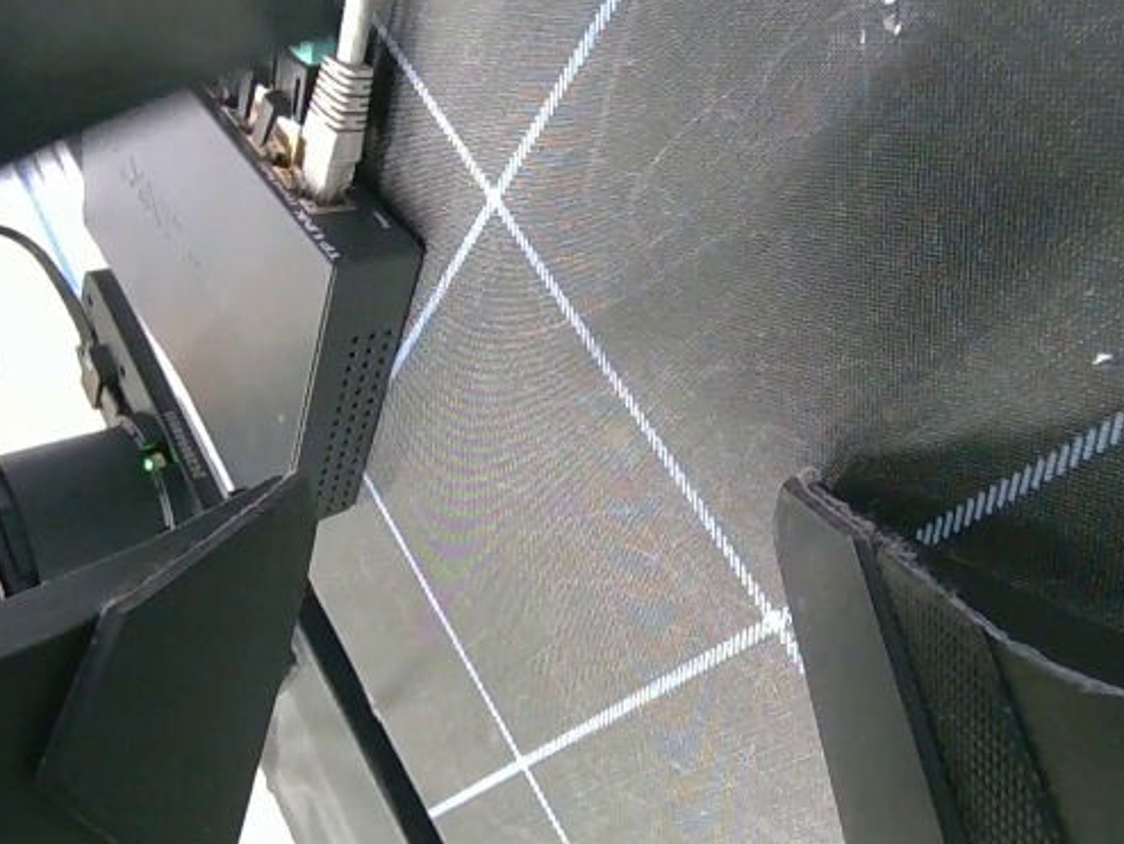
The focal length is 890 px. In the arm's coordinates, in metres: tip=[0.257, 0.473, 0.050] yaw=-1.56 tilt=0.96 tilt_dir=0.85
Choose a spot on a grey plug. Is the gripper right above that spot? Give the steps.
Grey plug: at (337, 89)
Going straight down, the gripper lands at: (674, 447)
Offset right in the picture ≈ -0.086 m
Offset up in the picture ≈ 0.066 m
Picture right, in the arm's axes = (cos(yaw), sin(yaw)) = (cos(-1.56), sin(-1.56)) = (0.011, -1.000)
Picture up, in the arm's axes = (-sin(yaw), cos(yaw)) = (1.000, 0.011)
Move = offset right × picture right + offset up × picture up = -0.086 × (0.011, -1.000) + 0.066 × (1.000, 0.011) = (0.065, 0.087) m
Target = tip + move = (0.257, 0.473) + (0.065, 0.087) = (0.322, 0.560) m
Distance to move = √(0.065² + 0.087²) = 0.109 m
Lined up (within 0.02 m)? 0.109 ≥ 0.02, so no
